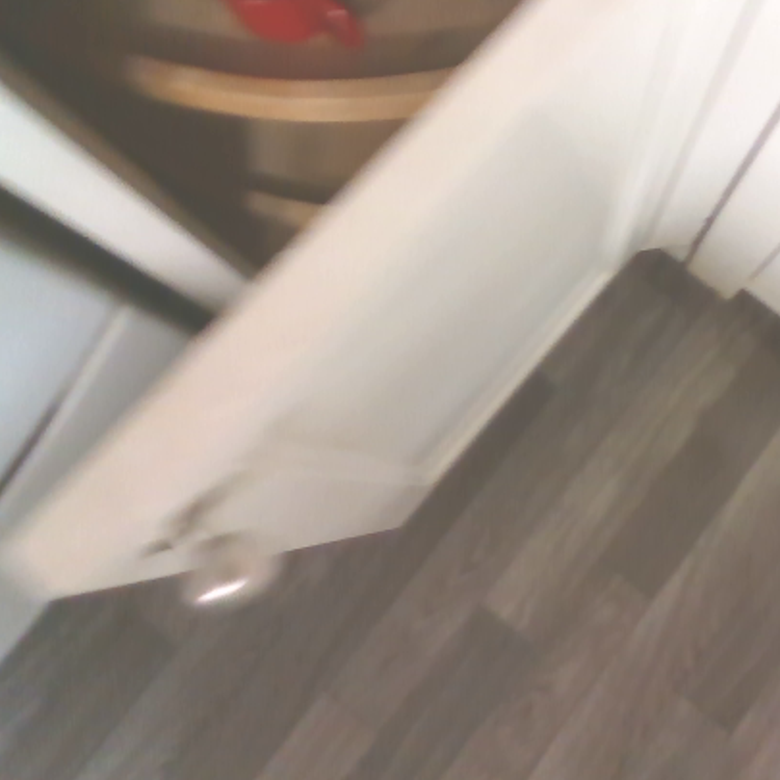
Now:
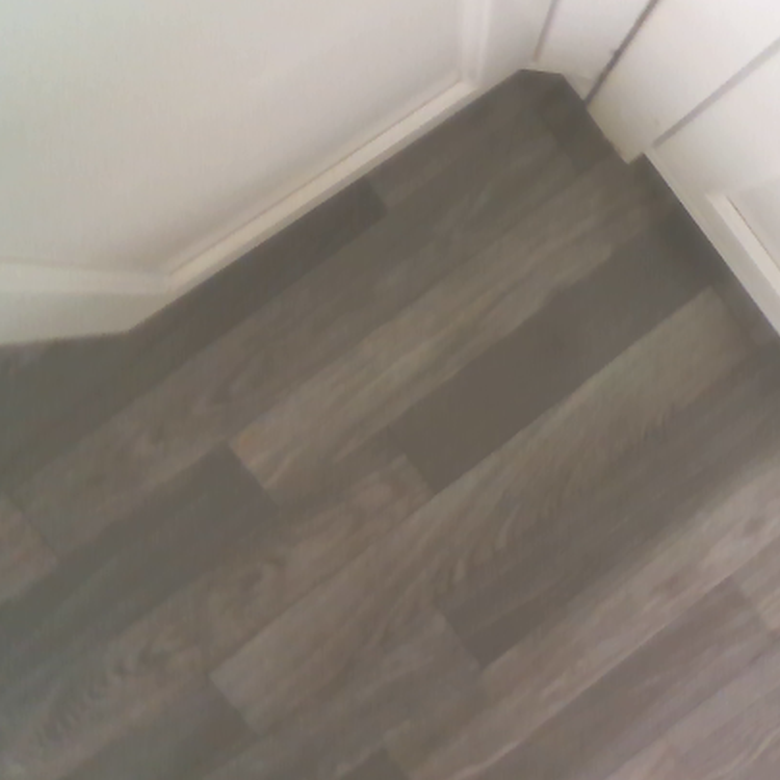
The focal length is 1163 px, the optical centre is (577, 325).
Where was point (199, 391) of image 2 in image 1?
[450, 567]
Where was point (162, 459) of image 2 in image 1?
[436, 628]
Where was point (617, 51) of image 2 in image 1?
[709, 218]
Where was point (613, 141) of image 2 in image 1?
[714, 286]
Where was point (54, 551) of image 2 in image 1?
[372, 726]
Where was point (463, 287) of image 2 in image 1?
[628, 429]
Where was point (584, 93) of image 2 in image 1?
[683, 256]
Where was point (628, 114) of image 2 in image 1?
[722, 260]
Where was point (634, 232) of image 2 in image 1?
[746, 349]
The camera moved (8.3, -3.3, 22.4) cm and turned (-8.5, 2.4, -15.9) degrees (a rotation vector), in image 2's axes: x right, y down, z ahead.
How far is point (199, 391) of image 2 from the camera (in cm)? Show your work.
Match in image 1: (450, 567)
Lens distortion: small
Corrected for the turn = (450, 567) rotated by (8.5, -2.4, 15.9) degrees = (366, 344)
Shift in x = 366 − 199 = 167 px
Pixels from centre = 366 − 577 = -211 px
Depth = (focal length × move right − pixels from centre × move ahead) ÷ shift = (1163 × 8.3 − (-211) × 22.4) ÷ 167 = (9652.9 − (-4726.4)) ÷ 167 = 14379.3 ÷ 167 = 86.1 cm
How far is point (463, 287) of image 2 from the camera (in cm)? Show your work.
Match in image 1: (628, 429)
Lens distortion: small
Corrected for the turn = (628, 429) rotated by (8.5, -2.4, 15.9) degrees = (573, 262)
Shift in x = 573 − 463 = 110 px
Pixels from centre = 573 − 577 = -4 px
Depth = (focal length × move right − pixels from centre × move ahead) ÷ shift = (1163 × 8.3 − (-4) × 22.4) ÷ 110 = (9652.9 − (-89.6)) ÷ 110 = 9742.5 ÷ 110 = 88.6 cm
